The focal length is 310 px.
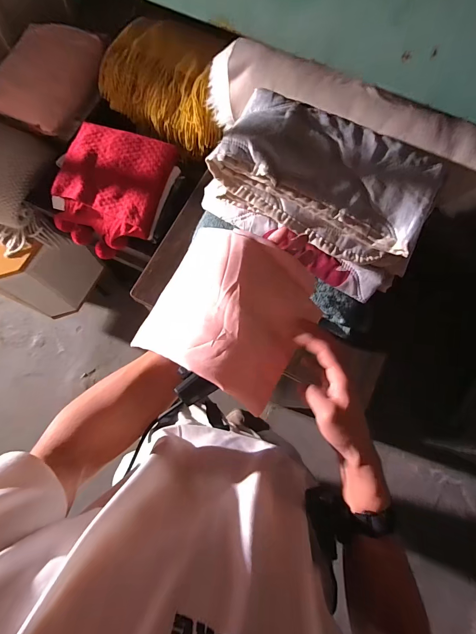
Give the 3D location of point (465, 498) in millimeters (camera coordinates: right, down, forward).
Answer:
(1205, 960, 1643)

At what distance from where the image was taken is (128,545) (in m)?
0.200

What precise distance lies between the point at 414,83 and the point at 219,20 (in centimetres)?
13.2

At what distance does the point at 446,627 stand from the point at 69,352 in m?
2.236

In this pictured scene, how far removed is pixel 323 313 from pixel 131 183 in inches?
21.31

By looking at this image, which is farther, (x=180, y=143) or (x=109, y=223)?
(x=180, y=143)

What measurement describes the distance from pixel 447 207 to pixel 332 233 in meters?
0.340

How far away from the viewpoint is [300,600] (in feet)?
0.739

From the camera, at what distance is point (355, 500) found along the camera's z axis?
14.37 inches

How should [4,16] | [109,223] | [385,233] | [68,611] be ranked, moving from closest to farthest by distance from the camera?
[68,611] < [385,233] < [109,223] < [4,16]

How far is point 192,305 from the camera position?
1.349 ft

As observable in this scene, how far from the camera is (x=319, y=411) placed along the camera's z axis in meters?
0.360

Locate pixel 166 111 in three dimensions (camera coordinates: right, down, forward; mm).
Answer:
(-189, -545, 822)

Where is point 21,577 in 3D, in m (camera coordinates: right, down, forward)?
(-0.120, 0.145, 0.172)

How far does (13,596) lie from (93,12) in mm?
1916

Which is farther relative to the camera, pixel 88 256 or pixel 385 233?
pixel 88 256

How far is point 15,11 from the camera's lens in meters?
1.138

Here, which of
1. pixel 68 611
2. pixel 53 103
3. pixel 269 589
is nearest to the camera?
pixel 68 611

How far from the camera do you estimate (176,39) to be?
2.541ft

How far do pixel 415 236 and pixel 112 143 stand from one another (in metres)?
0.712

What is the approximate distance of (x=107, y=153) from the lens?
2.467 feet

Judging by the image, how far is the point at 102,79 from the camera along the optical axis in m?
0.854

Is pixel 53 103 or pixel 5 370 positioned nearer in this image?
pixel 53 103
